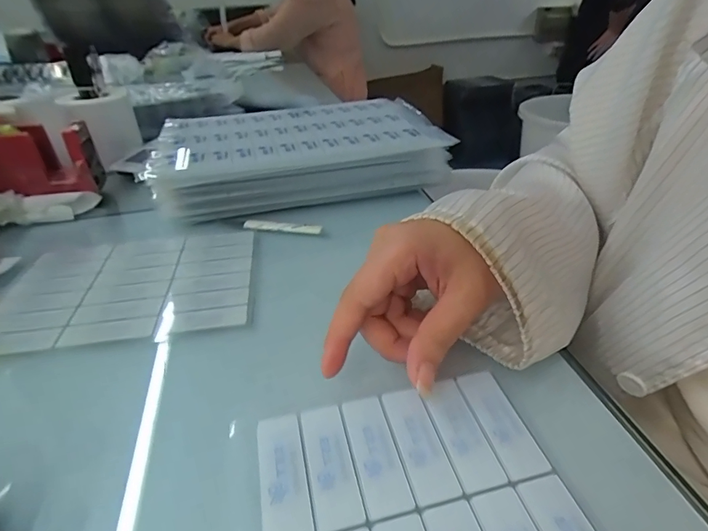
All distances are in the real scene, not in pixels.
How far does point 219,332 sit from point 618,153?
0.939 ft

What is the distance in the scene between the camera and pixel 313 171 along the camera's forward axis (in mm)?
405

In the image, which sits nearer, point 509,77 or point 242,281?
point 242,281

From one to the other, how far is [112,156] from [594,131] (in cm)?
51.0

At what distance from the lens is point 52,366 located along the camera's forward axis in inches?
10.56

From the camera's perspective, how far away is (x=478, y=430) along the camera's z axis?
21.1 cm

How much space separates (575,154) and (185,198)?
0.33 meters

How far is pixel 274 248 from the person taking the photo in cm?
37.3

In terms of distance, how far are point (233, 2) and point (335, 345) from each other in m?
2.46

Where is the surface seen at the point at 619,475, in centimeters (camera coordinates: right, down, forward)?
(12.8, 10.1, 20.3)

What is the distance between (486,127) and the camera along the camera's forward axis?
214.7 centimetres

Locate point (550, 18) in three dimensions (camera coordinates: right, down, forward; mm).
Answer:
(1056, -1324, 2274)

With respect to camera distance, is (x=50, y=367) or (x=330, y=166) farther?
(x=330, y=166)

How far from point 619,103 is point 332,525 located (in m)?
0.28

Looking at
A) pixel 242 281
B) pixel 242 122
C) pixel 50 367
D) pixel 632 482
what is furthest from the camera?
pixel 242 122

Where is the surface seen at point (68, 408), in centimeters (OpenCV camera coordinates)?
(-17.7, 8.9, 26.2)

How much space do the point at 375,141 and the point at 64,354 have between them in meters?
0.31

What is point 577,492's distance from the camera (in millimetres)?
204

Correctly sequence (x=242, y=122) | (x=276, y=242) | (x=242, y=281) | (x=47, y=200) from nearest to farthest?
(x=242, y=281) → (x=276, y=242) → (x=47, y=200) → (x=242, y=122)

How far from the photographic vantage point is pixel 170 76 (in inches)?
53.32

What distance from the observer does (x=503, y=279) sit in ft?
0.73

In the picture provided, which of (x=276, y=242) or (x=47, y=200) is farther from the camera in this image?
(x=47, y=200)

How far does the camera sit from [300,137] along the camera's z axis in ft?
1.46
